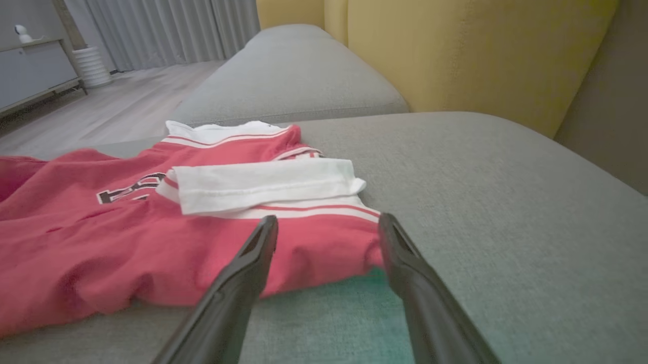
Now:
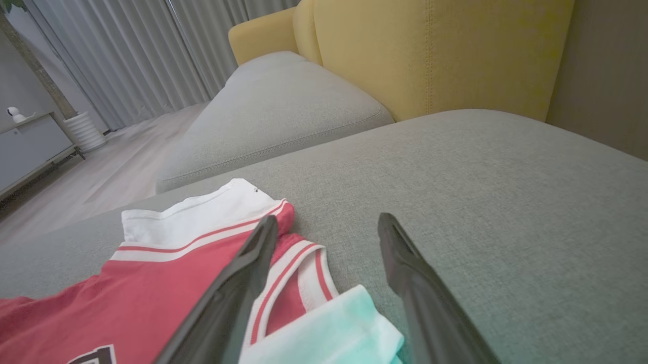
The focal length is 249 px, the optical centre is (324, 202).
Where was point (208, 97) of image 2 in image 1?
[224, 56]
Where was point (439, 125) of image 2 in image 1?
[454, 121]
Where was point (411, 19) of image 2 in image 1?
[448, 15]
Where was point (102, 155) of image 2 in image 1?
[105, 94]
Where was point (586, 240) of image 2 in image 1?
[566, 235]
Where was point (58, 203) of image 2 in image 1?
[55, 133]
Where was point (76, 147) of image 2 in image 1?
[80, 81]
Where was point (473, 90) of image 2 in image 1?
[491, 98]
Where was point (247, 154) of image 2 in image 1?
[262, 116]
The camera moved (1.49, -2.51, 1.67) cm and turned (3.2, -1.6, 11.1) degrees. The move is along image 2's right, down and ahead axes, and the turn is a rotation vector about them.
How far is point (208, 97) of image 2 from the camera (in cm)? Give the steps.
Same point in image 1: (224, 56)
Lens distortion: small
With the camera's turn undone = (224, 56) rotated by (-3.2, 1.6, -11.1) degrees = (211, 96)
Parallax in x = 211 - 208 = 3 px, too small to triangulate
Depth by eye ≈ 326.5 cm
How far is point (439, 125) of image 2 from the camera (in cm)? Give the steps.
Same point in image 1: (454, 121)
Lens distortion: small
With the camera's turn undone = (454, 121) rotated by (-3.2, 1.6, -11.1) degrees = (444, 111)
Parallax in y = 111 - 125 = -14 px
Pixels from centre = 111 - 202 = -91 px
Depth = (focal length · move down - pixels from centre · move ahead) / parallax = (249 · (-2.51) - (-91) · 1.67) / (-14) = (-624.99 - (-151.97)) / (-14) = -473.02 / (-14) = 33.8 cm
